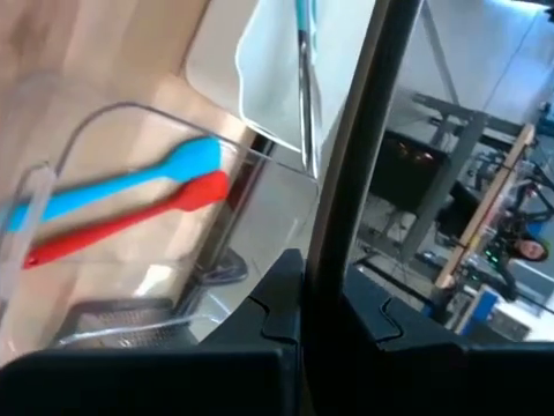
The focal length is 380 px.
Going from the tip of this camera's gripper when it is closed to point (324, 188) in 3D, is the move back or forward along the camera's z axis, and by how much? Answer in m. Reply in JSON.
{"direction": "back", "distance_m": 0.028}

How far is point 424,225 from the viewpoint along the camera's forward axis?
2.62 m

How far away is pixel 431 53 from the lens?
2.68m

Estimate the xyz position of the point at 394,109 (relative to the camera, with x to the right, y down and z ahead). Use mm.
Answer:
(832, -702, 2658)

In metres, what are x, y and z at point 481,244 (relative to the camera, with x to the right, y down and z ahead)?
(1.519, 0.269, 2.767)

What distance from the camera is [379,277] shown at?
3256 millimetres

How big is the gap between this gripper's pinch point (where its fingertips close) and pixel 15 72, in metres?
0.24

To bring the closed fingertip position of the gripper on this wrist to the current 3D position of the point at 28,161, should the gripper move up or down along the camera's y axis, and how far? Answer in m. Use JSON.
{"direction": "up", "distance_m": 0.050}

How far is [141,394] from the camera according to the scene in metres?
0.04

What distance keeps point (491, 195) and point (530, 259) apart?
123.7 cm

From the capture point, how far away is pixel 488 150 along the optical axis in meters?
2.84

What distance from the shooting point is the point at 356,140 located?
0.07 m

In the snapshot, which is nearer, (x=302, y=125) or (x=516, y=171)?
(x=302, y=125)

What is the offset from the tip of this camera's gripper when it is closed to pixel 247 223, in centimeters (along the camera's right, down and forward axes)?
(-4.6, 0.1, 33.9)

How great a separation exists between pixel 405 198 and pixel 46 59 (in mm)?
2589

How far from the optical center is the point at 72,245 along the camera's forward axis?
1.010ft

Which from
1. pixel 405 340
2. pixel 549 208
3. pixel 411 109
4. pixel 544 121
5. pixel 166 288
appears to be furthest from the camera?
pixel 544 121

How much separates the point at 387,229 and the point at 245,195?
2825 millimetres

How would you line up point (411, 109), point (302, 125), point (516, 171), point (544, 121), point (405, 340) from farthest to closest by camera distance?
point (544, 121) → point (411, 109) → point (516, 171) → point (302, 125) → point (405, 340)

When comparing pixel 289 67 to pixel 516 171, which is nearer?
pixel 289 67

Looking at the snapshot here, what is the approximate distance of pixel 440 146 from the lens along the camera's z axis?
112.43 inches

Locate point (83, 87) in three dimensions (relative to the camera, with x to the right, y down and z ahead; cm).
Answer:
(-13.8, -8.6, 26.8)

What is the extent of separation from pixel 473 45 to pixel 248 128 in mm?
3576

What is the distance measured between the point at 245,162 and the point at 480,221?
249.5 centimetres

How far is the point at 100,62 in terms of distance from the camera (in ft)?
0.88

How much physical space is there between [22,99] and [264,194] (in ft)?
0.81

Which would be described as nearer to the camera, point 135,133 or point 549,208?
point 135,133
